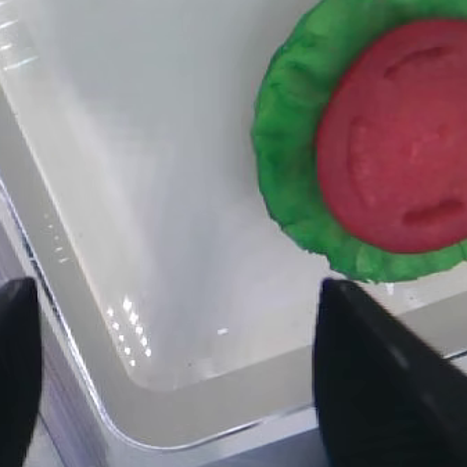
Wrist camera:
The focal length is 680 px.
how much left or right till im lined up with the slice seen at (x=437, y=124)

Right 89 millimeters.

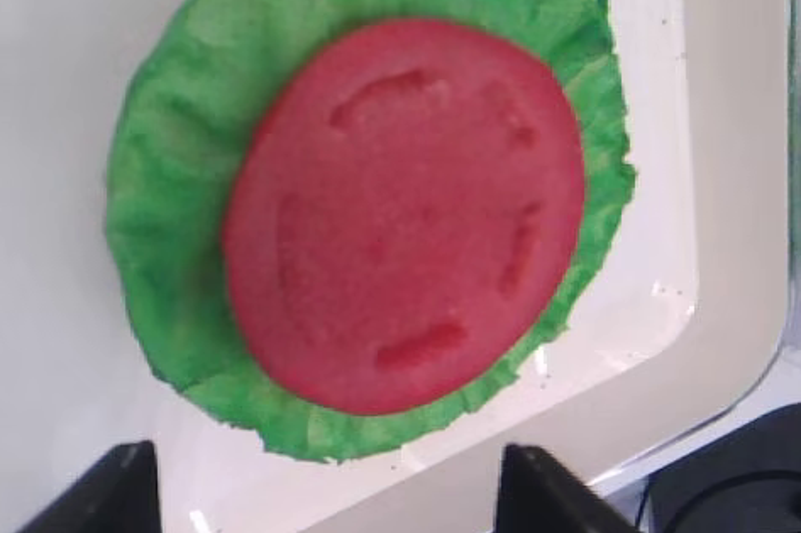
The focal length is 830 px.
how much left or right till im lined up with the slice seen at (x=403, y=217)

Right 16 millimeters.

